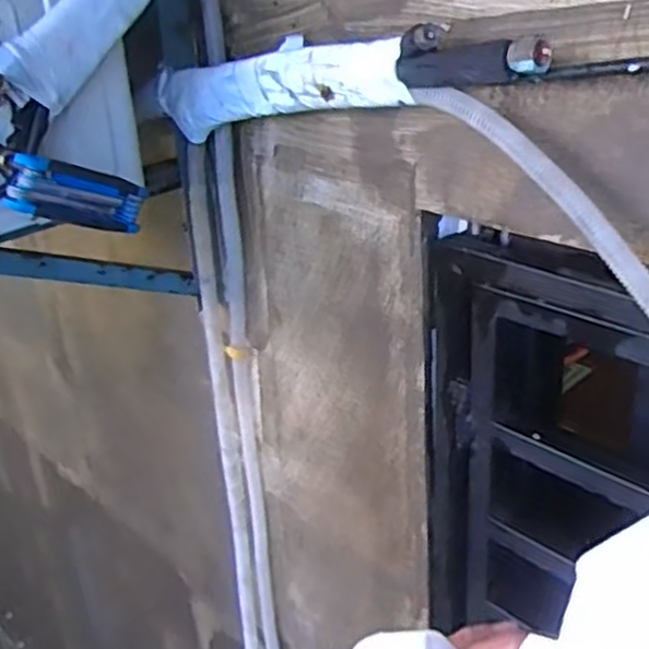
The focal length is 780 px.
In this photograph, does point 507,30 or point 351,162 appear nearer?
point 507,30

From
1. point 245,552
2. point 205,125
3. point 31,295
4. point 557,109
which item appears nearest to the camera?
point 557,109

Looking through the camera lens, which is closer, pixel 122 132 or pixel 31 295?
pixel 122 132

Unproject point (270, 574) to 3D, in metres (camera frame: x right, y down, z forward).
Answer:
(-0.077, 0.341, 1.104)

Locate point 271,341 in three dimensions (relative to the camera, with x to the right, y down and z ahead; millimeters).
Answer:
(-63, 19, 915)

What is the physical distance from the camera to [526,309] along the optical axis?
0.647 meters

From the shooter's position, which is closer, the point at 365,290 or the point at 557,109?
the point at 557,109

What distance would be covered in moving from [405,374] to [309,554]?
36.2cm

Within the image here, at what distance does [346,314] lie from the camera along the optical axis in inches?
31.97

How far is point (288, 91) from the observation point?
660 millimetres

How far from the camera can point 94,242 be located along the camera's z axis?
1099 mm

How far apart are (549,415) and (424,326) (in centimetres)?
15.0

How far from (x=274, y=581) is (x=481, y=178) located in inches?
27.37

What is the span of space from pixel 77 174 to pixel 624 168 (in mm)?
383

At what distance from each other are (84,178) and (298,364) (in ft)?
1.339

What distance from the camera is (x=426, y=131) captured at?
25.16 inches

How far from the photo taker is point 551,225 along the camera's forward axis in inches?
23.36

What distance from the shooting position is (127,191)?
583 mm

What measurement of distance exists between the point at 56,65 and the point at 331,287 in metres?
0.358

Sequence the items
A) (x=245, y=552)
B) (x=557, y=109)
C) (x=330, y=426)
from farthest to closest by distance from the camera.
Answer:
(x=245, y=552)
(x=330, y=426)
(x=557, y=109)

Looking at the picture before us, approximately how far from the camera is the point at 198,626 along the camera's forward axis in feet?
4.792

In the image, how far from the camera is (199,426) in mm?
1227

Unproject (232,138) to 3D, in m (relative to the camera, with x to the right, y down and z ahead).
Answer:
(-0.098, -0.198, 0.806)
